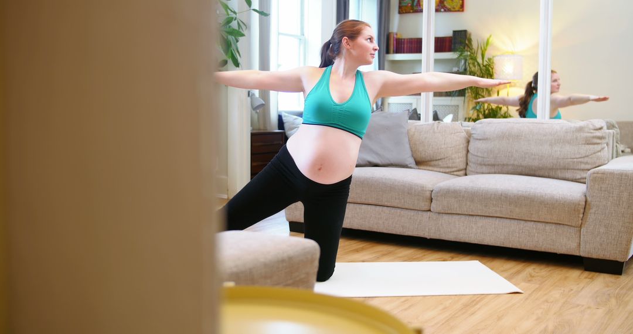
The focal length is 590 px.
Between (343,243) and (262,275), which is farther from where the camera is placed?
(343,243)

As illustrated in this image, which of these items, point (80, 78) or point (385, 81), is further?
point (385, 81)

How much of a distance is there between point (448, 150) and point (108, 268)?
12.4 feet

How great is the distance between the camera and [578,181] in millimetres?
3488

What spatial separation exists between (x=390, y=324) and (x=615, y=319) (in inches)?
78.8

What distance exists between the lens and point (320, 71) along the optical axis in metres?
2.91

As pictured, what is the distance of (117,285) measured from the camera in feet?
1.35

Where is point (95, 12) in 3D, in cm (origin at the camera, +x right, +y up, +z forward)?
(-15, 10, 40)

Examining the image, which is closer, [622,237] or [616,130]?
[622,237]

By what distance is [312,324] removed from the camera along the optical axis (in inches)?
26.5

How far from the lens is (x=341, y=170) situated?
8.82 feet

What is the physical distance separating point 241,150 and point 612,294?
361cm

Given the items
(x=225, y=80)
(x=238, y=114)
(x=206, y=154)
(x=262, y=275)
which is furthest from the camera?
(x=238, y=114)

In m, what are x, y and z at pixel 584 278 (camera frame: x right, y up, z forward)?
(1.32, -0.55, 2.91)

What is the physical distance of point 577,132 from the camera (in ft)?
11.7

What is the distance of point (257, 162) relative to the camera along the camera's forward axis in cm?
577

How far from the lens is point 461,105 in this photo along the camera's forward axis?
5.75 metres

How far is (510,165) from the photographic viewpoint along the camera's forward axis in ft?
12.2

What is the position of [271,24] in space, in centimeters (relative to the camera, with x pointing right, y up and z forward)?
(-46, 145, 602)

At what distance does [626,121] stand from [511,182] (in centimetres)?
216

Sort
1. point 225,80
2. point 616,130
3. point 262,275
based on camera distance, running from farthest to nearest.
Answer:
1. point 616,130
2. point 225,80
3. point 262,275

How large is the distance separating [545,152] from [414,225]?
930mm

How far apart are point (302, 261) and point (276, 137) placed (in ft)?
16.3
